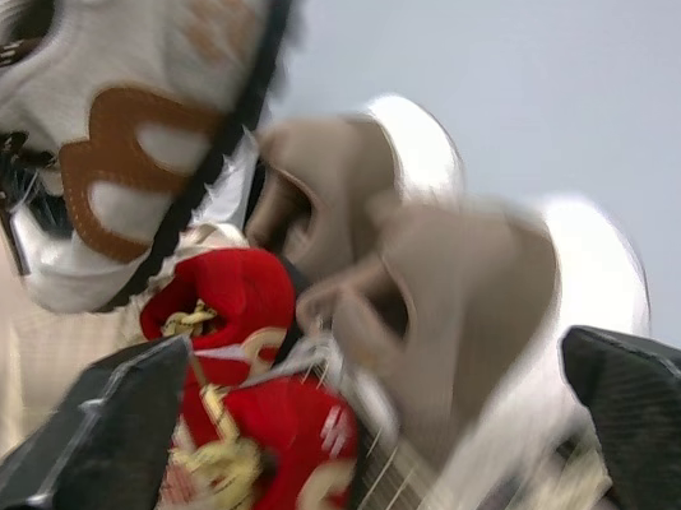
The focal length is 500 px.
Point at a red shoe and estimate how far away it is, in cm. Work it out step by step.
Location: (241, 286)
Endpoints: (175, 271), (279, 345)
Apparent size = √((279 - 175)² + (345 - 271)²) = 128 px
Actual size ≈ 6.6 cm
Distance = focal length × actual size / apparent size = 500 × 6.6 / 128 = 25.8 cm
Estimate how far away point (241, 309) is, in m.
0.24
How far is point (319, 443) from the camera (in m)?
0.20
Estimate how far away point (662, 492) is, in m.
0.07
